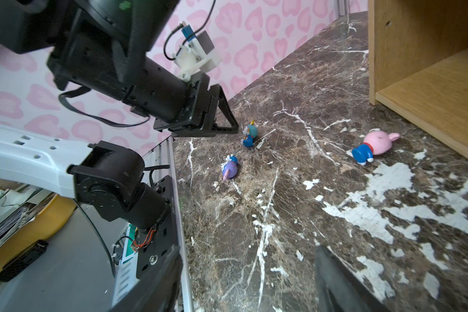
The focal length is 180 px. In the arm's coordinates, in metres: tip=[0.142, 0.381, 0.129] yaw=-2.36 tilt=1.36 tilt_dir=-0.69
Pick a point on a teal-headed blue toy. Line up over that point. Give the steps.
Teal-headed blue toy: at (251, 129)
Going straight down, the gripper lands at: (303, 309)
Error right in the image ≈ -0.033 m
Error up in the image ≈ 0.264 m
Image right, in the arm's axes = (cos(yaw), sin(yaw)) = (cos(-2.36), sin(-2.36)) = (-0.710, -0.704)
Image up, in the arm's axes = (-sin(yaw), cos(yaw)) = (0.704, -0.710)
Move = error right * image right + error up * image up = -0.033 * (-0.710, -0.704) + 0.264 * (0.704, -0.710) = (0.209, -0.164) m
New position = tip + move = (0.142, 0.381) + (0.209, -0.164) = (0.351, 0.217) m
Distance to move = sqrt(0.209^2 + (-0.164)^2) = 0.266 m
Already lined up (within 0.02 m)? 0.266 >= 0.02, so no
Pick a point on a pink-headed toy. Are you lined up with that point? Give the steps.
Pink-headed toy: at (376, 145)
Going straight down, the gripper lands at: (303, 309)
Error right in the image ≈ 0.128 m
Error up in the image ≈ 0.131 m
Image right, in the arm's axes = (cos(yaw), sin(yaw)) = (cos(-2.36), sin(-2.36)) = (-0.710, -0.704)
Image up, in the arm's axes = (-sin(yaw), cos(yaw)) = (0.704, -0.710)
Move = error right * image right + error up * image up = 0.128 * (-0.710, -0.704) + 0.131 * (0.704, -0.710) = (0.001, -0.183) m
New position = tip + move = (0.142, 0.381) + (0.001, -0.183) = (0.143, 0.198) m
Distance to move = sqrt(0.001^2 + (-0.183)^2) = 0.183 m
Lined up (within 0.02 m)? 0.183 >= 0.02, so no
